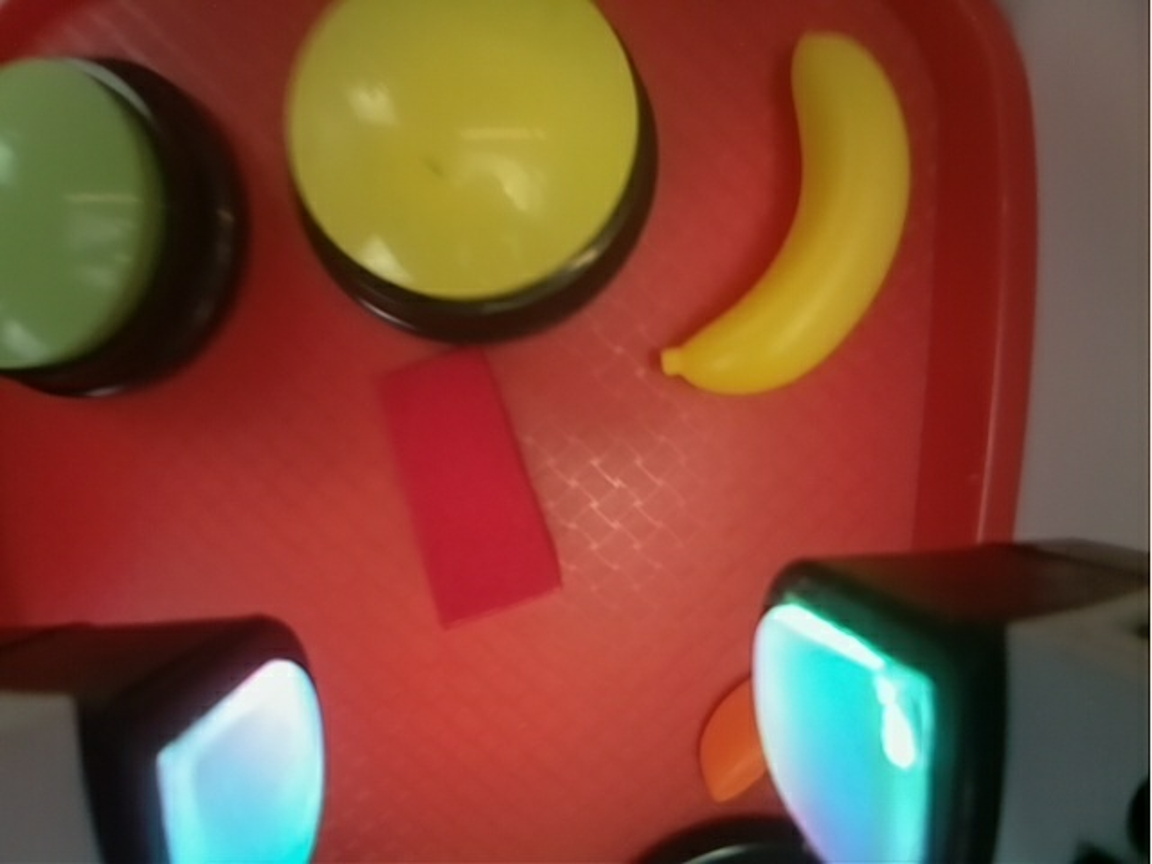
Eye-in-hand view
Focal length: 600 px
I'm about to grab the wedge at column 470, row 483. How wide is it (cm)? It measures about 3.1 cm.
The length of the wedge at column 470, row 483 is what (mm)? I'd guess 65 mm.
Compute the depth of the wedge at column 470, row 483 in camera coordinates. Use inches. Roughly 5.8 in from the viewpoint.
